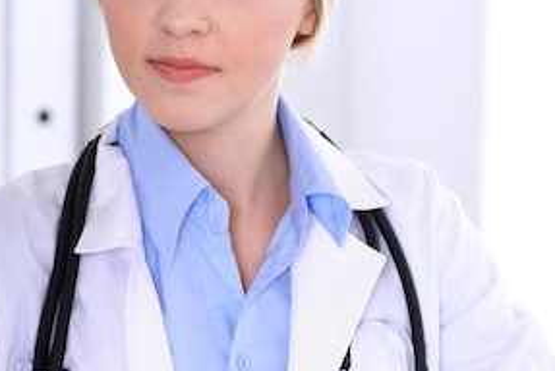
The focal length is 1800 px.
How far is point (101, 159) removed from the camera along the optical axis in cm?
153

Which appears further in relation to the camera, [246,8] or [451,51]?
[451,51]

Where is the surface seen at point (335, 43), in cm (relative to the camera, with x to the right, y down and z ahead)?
(9, -23, 293)

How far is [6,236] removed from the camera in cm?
146

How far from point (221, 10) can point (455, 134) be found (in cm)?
136

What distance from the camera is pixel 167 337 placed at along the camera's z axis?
1.43 meters

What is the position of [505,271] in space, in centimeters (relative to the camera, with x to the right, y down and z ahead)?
(34, 13, 267)

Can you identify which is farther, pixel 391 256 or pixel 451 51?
pixel 451 51

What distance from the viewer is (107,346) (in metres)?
1.43

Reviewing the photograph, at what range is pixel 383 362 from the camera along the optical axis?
1.53 metres

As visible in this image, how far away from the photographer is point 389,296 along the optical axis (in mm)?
1553

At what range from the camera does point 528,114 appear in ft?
8.81

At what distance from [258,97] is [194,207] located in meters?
0.11

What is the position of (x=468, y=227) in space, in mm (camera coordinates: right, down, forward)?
(174, 38, 1649)

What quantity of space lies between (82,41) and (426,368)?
3.98 ft

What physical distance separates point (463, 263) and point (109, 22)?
41 cm

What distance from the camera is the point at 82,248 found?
1445 millimetres

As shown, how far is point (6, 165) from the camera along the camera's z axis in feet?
8.25

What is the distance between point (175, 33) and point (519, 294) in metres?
1.42

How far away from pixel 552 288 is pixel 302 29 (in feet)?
4.11
